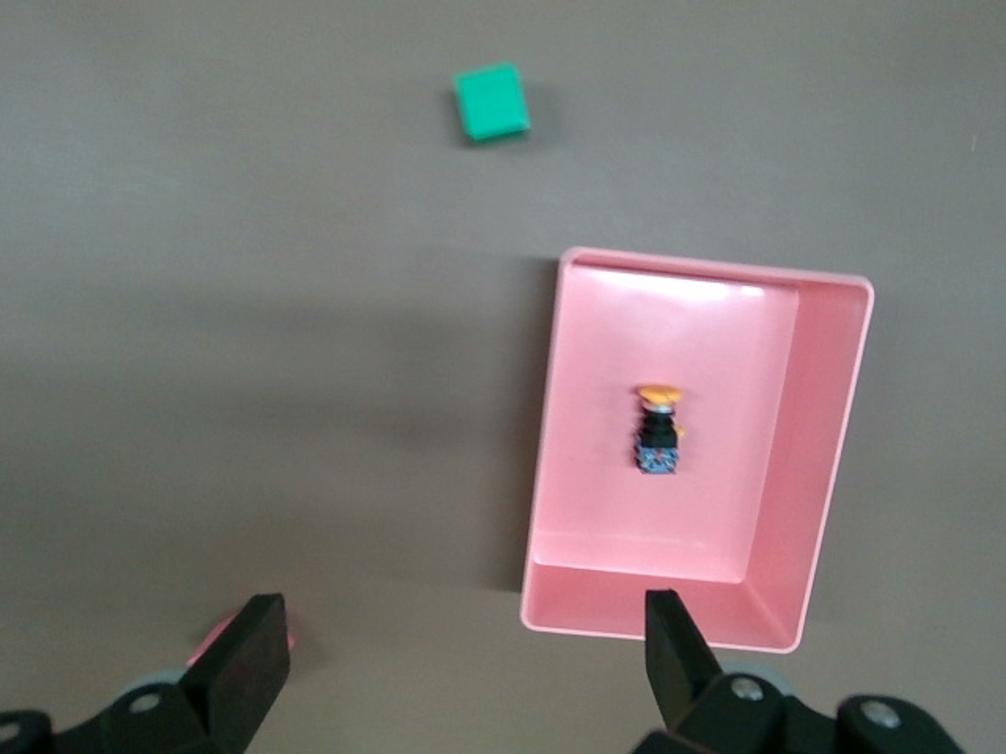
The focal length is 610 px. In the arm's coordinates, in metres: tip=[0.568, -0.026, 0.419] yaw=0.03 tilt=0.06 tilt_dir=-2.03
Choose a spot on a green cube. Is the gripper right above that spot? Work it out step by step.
Green cube: at (491, 95)
Spot straight below the gripper: (503, 368)
Gap right in the image ≈ -0.006 m
Gap up in the image ≈ 0.232 m
Image right, in the arm's axes = (cos(yaw), sin(yaw)) = (cos(0.03), sin(0.03)) = (1.000, 0.030)
Image up, in the arm's axes = (-sin(yaw), cos(yaw)) = (-0.030, 1.000)
Move = gap right × image right + gap up × image up = -0.006 × (1.000, 0.030) + 0.232 × (-0.030, 1.000) = (-0.013, 0.232) m
New position = tip + move = (0.568, -0.026) + (-0.013, 0.232) = (0.555, 0.206) m
Distance to move = √((-0.013)² + 0.232²) = 0.232 m
Lined up (within 0.02 m)? 0.232 ≥ 0.02, so no
